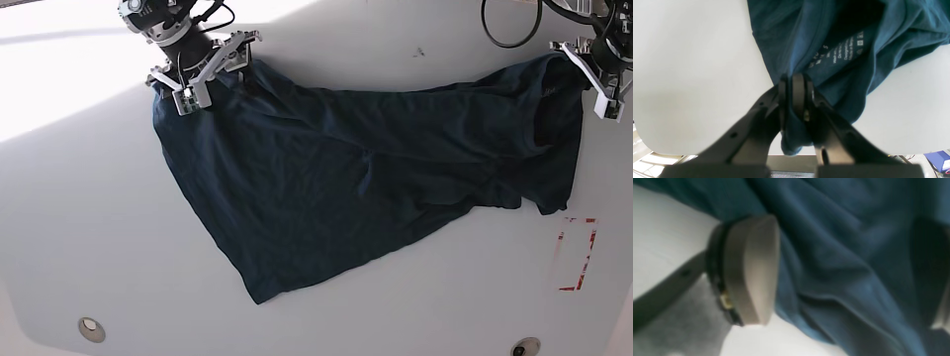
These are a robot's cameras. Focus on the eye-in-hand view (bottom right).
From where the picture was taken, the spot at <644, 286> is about 21 centimetres away.
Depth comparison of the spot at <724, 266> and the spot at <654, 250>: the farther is the spot at <654, 250>.
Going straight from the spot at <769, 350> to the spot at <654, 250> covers 11 centimetres.
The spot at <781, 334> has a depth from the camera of 18 centimetres.
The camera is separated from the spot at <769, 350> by 18 centimetres.
